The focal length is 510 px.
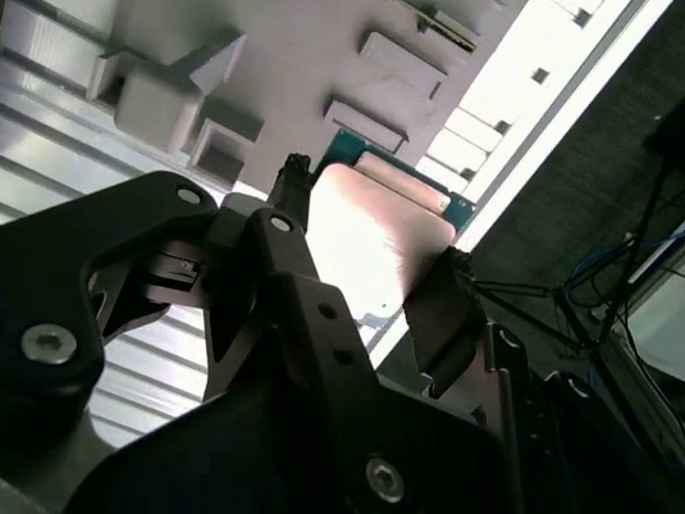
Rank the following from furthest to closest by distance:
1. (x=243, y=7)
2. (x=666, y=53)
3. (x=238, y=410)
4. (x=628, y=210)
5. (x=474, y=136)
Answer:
(x=628, y=210)
(x=666, y=53)
(x=474, y=136)
(x=243, y=7)
(x=238, y=410)

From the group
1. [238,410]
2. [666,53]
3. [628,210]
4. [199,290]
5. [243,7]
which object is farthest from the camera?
[628,210]

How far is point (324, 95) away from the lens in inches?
13.33

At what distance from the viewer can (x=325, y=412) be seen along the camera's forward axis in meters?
0.067

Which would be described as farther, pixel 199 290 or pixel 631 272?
pixel 631 272

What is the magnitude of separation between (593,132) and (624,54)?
988 mm

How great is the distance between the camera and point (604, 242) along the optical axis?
4.484ft

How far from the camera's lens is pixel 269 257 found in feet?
0.315

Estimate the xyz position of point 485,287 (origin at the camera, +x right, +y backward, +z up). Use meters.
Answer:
(0.374, -1.337, -0.081)

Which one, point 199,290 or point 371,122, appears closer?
point 199,290

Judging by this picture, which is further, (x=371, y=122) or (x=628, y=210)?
(x=628, y=210)

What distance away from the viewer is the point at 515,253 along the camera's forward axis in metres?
1.384

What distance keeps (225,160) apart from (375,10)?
5.39 inches

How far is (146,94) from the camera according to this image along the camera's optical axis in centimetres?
20.1

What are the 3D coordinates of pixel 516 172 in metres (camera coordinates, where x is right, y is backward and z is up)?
(0.126, -0.373, 0.061)

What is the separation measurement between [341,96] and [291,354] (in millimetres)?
286

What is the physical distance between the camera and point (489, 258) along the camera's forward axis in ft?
4.575

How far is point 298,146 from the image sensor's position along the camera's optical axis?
1.172 feet

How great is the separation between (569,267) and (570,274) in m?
0.026

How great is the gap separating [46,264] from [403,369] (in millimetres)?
1576

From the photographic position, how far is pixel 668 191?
4.159 feet

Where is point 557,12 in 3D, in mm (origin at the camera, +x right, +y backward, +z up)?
(134, -319, 152)

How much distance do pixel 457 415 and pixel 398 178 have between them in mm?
68
